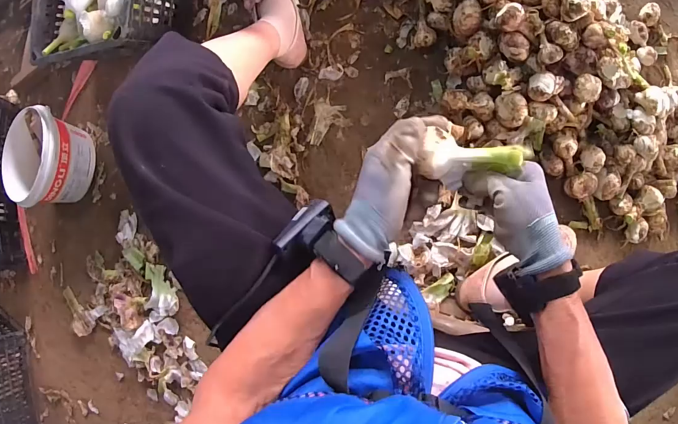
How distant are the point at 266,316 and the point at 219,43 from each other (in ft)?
1.088

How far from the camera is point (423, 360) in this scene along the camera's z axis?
0.298 metres

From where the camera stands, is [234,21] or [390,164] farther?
[234,21]

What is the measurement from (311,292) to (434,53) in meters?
0.515

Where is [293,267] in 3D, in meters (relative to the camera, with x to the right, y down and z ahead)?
(-0.044, 0.051, 0.353)

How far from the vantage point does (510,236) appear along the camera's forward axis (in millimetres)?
325

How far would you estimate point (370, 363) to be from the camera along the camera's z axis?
0.310 meters

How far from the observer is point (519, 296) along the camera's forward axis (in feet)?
1.113

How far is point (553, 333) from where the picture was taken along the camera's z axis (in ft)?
0.960

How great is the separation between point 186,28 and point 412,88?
0.490 metres

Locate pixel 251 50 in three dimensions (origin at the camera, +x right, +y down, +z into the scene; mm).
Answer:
(-132, -218, 488)

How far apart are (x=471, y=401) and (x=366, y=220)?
7.16 inches

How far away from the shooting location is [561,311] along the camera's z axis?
0.289 meters

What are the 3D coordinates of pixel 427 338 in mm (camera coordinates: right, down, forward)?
(73, 111, 310)

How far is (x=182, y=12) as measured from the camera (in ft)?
2.182

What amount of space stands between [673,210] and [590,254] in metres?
0.250

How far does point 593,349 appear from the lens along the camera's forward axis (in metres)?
0.274

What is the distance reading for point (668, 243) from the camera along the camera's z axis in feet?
1.913

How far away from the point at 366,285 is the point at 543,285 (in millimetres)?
171
